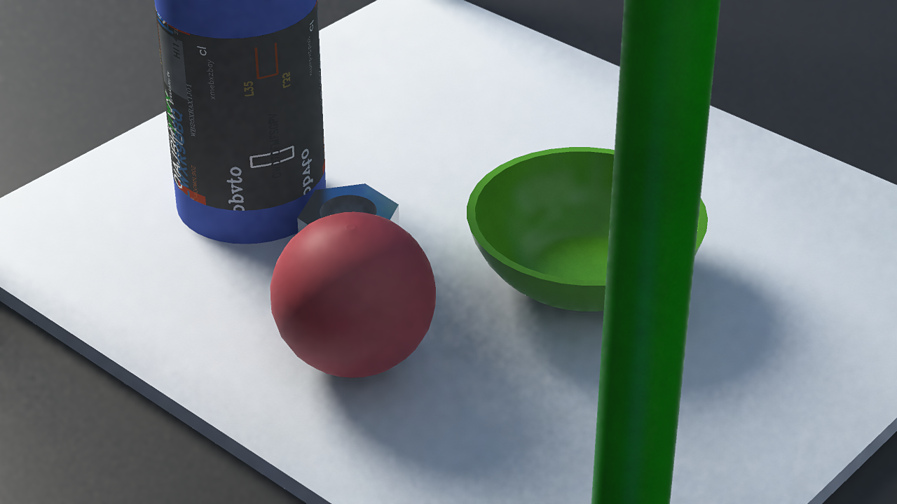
Operator: Length of the straight line joining the ball at (352, 295) and the spot at (881, 194)? (Unit: m) Answer in a sentence.
Robot: Taking depth into account, the ball at (352, 295) and the spot at (881, 194) are 0.232m apart.
Operator: Guess how far the spot at (528, 194) is from the lens. (Unit: m) Tell me briefly.
Robot: The spot at (528, 194) sits 0.671m from the camera.
Operator: Does the spot at (881, 194) or the ball at (352, 295) sit farther from the camera? Answer in a sentence.
Robot: Checking the spot at (881, 194) against the ball at (352, 295), the farther from the camera turns out to be the spot at (881, 194).
Operator: does the spot at (257, 16) exceed 0.9m in distance from the camera
Robot: no
Operator: From where this photo was taken, how far away is the spot at (738, 344)? (Unit: m) Answer in a sentence.
Robot: From the viewpoint of this photo, the spot at (738, 344) is 0.626m away.
Operator: Give me the range from the camera to the spot at (713, 342). (Unit: m) Answer in a sentence.
Robot: The range from the camera to the spot at (713, 342) is 0.627m.
